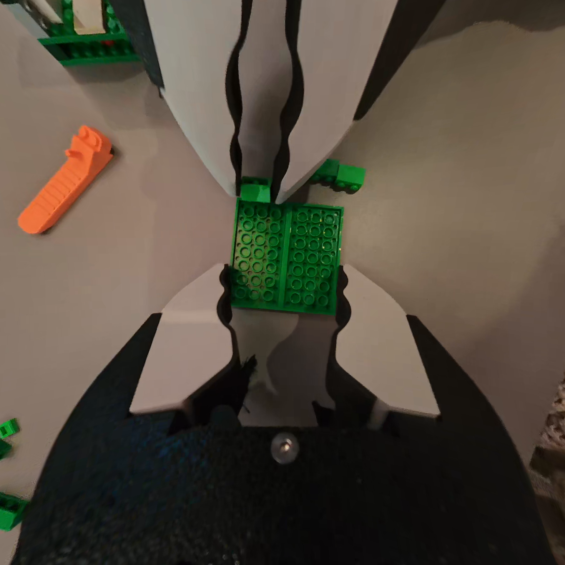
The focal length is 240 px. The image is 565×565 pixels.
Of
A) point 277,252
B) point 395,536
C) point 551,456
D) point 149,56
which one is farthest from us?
point 551,456

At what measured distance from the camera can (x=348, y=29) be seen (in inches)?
2.68

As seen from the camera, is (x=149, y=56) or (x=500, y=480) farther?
(x=149, y=56)

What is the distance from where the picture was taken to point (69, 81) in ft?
0.492

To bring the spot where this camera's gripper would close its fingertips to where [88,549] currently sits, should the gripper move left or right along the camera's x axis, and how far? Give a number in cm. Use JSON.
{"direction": "left", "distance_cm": 3.1}

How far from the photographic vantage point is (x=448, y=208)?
0.146m

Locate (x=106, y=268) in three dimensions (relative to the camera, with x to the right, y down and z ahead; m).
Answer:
(-0.107, -0.008, 0.145)

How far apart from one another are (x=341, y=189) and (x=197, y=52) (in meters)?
0.099

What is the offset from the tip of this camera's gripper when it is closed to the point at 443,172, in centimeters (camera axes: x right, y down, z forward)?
(10.0, -5.9, 0.3)

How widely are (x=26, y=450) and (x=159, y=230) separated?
15.0 centimetres

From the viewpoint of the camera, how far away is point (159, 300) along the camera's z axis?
144 millimetres

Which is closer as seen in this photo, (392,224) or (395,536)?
(395,536)

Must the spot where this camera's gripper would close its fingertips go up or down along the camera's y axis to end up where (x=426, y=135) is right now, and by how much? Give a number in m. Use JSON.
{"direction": "up", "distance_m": 0.083}

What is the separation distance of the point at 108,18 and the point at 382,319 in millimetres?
220

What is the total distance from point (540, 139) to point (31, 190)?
1.041ft

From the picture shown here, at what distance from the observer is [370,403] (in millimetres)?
64

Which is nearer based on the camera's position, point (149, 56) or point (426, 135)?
point (149, 56)

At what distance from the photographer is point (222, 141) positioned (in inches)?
3.74

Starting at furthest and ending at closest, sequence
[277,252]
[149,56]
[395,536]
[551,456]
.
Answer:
[551,456]
[277,252]
[149,56]
[395,536]

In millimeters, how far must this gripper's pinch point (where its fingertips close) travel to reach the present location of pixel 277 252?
11

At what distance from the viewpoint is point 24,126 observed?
0.487ft

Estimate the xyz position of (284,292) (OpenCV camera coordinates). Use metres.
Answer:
(0.001, 0.006, 0.136)

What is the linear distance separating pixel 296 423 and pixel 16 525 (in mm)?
165

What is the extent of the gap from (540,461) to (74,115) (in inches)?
14.58

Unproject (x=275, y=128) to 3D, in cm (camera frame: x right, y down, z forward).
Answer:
(-0.5, -9.7, 14.9)

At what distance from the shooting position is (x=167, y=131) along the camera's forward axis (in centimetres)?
14.9

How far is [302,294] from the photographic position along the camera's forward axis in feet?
0.458
